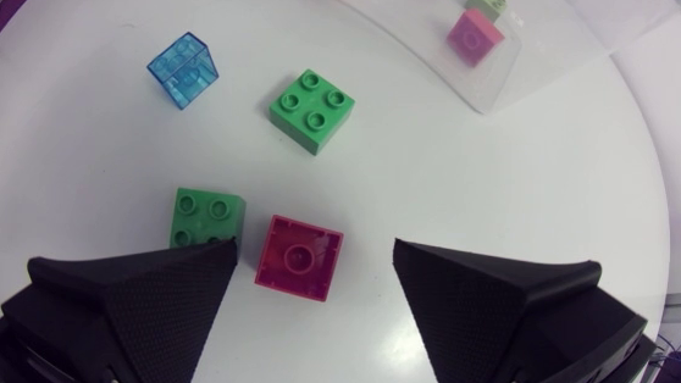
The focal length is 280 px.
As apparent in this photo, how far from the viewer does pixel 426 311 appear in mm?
83

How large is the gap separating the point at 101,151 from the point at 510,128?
0.283 meters

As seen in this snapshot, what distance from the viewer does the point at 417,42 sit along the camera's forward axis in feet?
0.575

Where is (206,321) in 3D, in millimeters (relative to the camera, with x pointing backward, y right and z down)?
(-74, -41, 42)

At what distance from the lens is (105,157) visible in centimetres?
12.5

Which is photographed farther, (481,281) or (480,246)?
(480,246)

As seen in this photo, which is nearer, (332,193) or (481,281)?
(481,281)

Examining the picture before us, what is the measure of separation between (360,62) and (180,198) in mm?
133

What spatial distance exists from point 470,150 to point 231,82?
0.511ft

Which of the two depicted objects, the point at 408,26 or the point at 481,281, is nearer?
the point at 481,281

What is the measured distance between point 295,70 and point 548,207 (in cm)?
20.9

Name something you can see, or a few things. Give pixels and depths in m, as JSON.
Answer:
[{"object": "magenta brick", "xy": [299, 256], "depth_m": 0.118}]

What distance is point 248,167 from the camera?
14.0cm

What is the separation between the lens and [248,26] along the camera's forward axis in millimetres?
156

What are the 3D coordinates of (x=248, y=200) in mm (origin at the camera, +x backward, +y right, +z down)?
(-137, -47, 5)

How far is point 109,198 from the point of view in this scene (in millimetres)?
122

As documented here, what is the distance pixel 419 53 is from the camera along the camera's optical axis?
0.173 meters

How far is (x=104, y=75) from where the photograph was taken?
0.434ft
